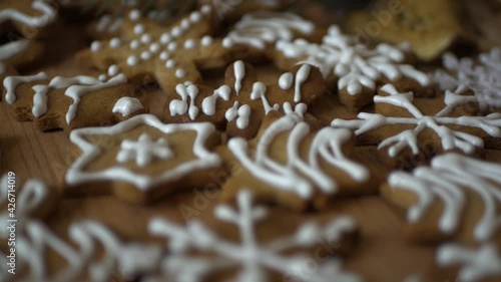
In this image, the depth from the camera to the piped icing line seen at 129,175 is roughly 301 millimetres.
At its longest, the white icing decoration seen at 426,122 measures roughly 70 millimetres.
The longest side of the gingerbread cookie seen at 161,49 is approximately 77 millimetres.
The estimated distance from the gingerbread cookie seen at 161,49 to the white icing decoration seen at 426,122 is 132 millimetres.
